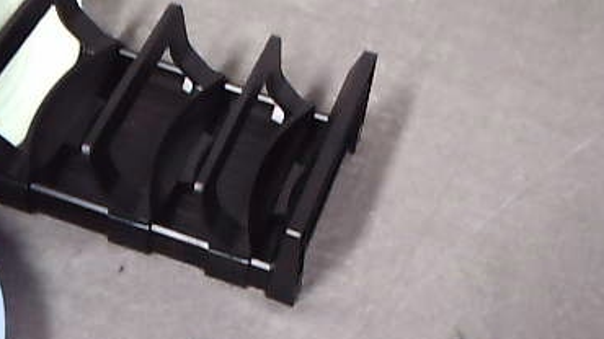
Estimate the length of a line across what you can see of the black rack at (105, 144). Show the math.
Actual span ≈ 12.1 cm
Edge pixels: (111, 238), (185, 30)
Span in the image = sqrt((185 - 111)^2 + (238 - 30)^2) = 221 px
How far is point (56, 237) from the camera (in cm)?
39.9
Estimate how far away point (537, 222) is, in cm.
42.9
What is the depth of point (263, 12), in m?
0.49
